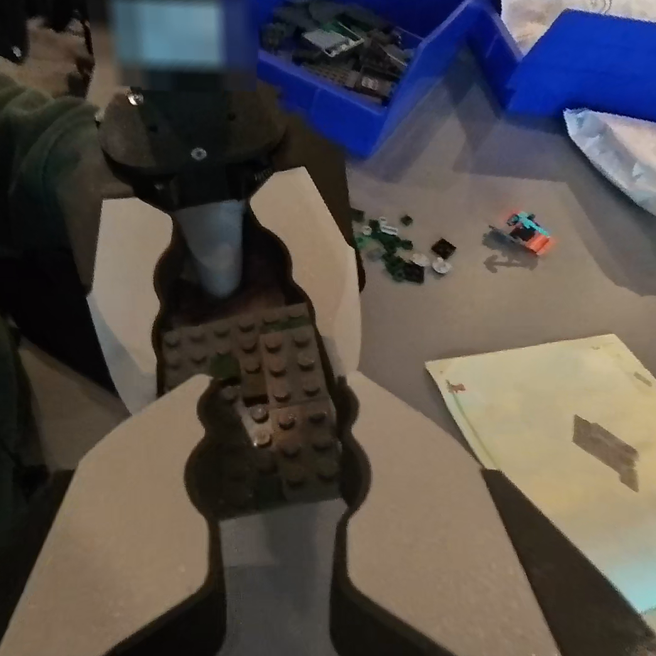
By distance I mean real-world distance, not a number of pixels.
Input: Based on this photo, what's the distance between the spot at (x=119, y=618) and the spot at (x=553, y=376)?
Output: 382 millimetres
Input: Based on this photo, what's the distance between the spot at (x=43, y=446) and the spot at (x=164, y=145)?
Output: 179 millimetres
Input: Based on this photo, what's the distance between the spot at (x=437, y=348) and the spot at (x=461, y=638)?
Output: 329 millimetres
Input: Quick one: depth of the spot at (x=553, y=376)?
Output: 390 millimetres
Input: The spot at (x=119, y=618) nearer to the lens than the spot at (x=437, y=348)? True or false?
Output: true
Input: Check whether the distance from the camera to the spot at (x=164, y=145) exceeds 400 millimetres. True or false?
Output: false
